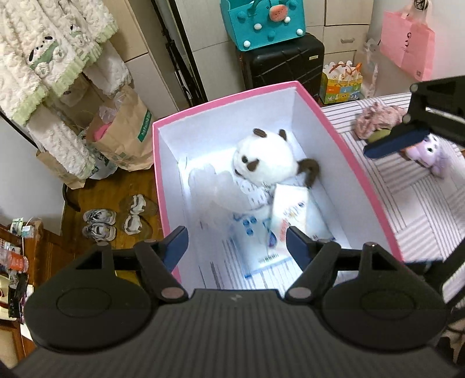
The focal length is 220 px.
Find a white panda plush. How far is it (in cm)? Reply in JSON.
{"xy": [267, 157], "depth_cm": 26.3}
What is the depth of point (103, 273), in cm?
6.1
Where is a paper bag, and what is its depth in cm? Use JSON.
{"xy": [125, 127], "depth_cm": 80.6}
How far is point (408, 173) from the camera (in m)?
0.283
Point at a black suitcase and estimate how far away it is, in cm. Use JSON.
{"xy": [284, 61], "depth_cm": 72.5}
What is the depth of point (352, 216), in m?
0.225
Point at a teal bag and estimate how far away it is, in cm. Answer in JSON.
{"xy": [261, 20], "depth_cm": 60.4}
